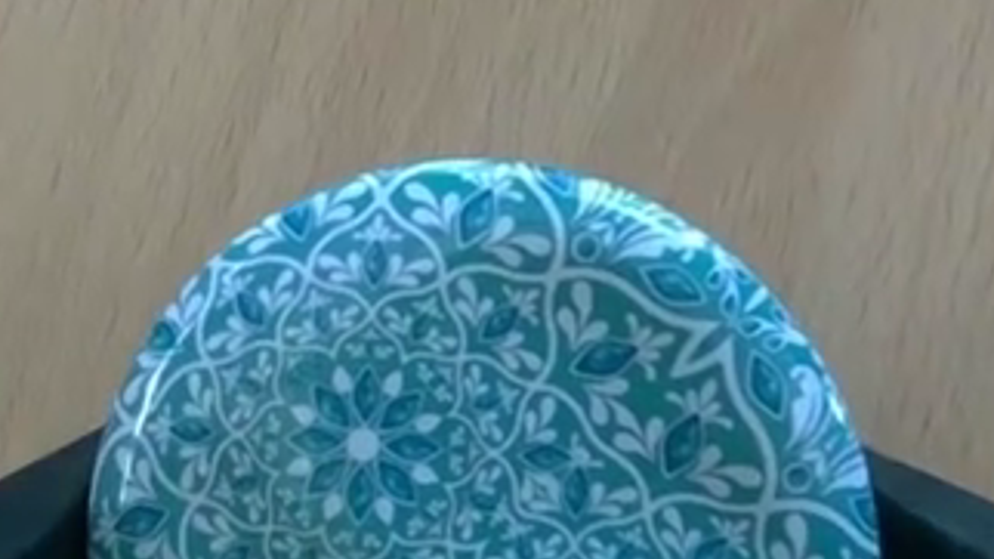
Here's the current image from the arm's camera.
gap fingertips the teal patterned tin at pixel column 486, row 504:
0.033 m
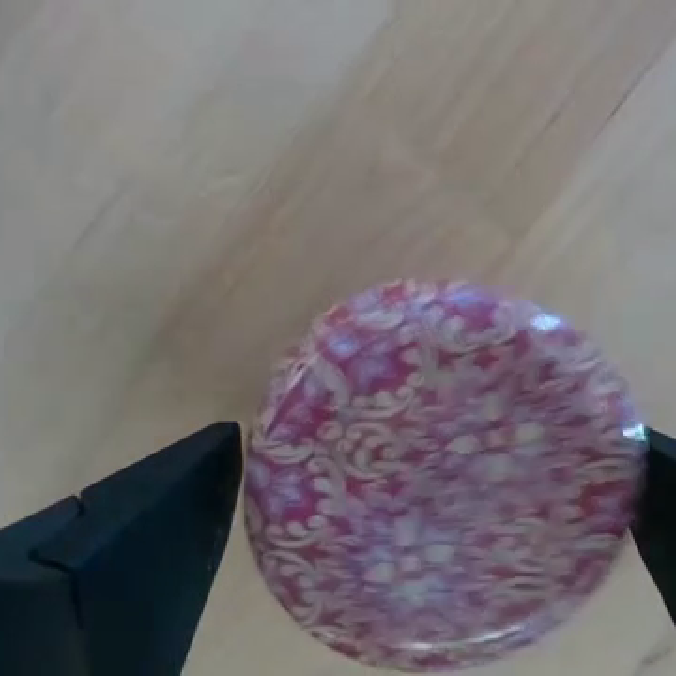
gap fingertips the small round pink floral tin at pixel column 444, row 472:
0.020 m
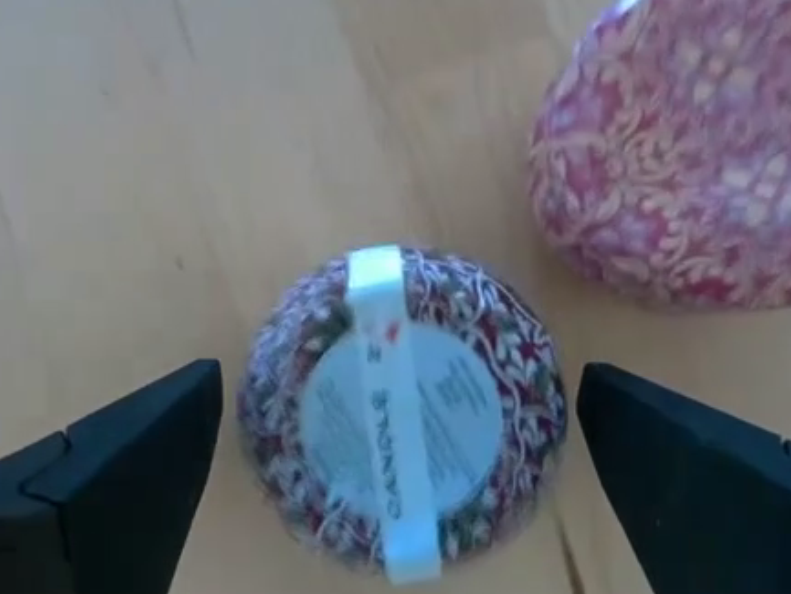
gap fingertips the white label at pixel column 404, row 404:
0.013 m
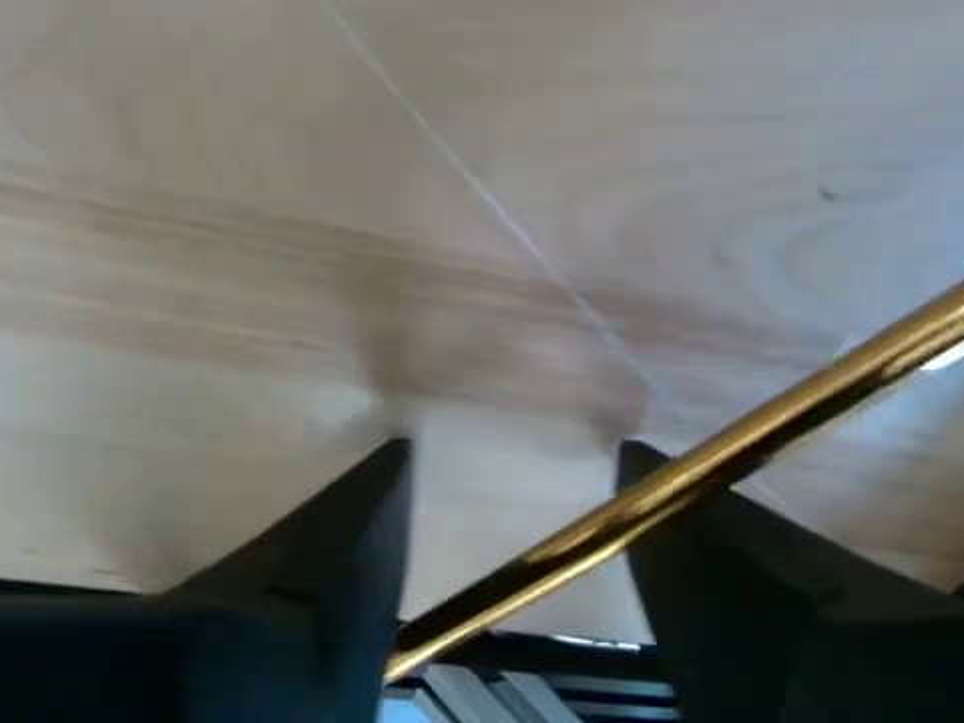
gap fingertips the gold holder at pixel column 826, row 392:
0.047 m
